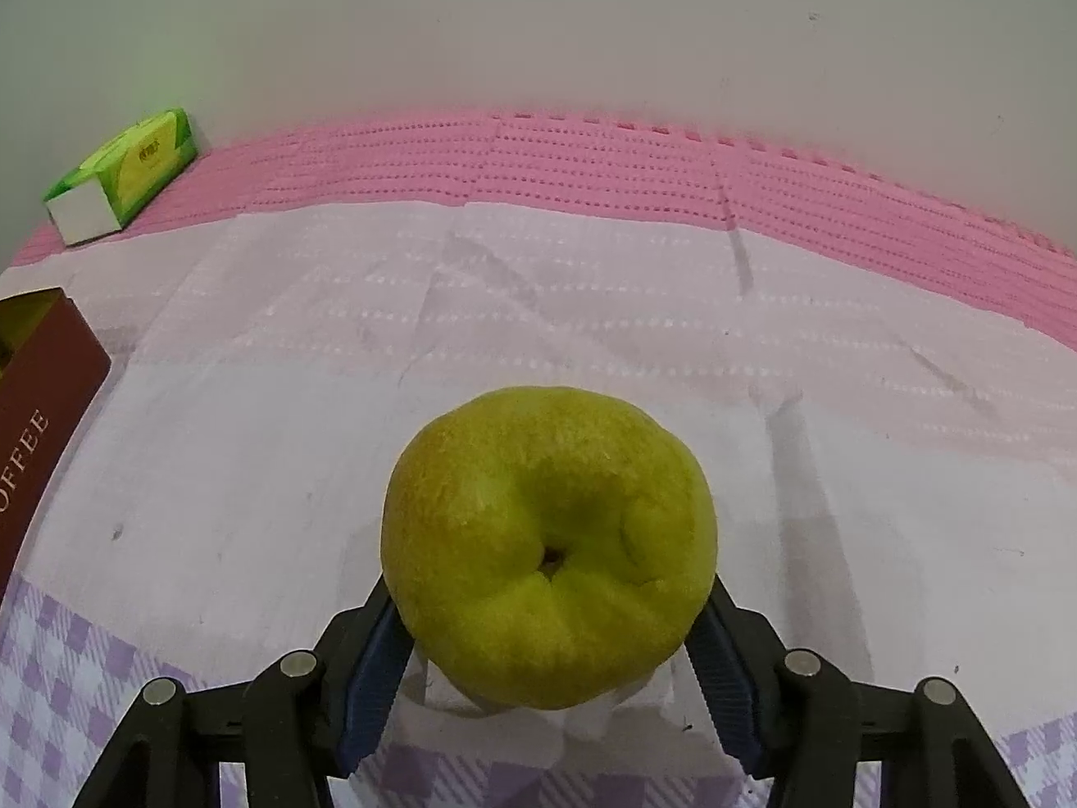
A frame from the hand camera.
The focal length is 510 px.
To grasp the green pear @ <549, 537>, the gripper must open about 5.8 cm.
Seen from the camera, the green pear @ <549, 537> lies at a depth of 8.2 cm.
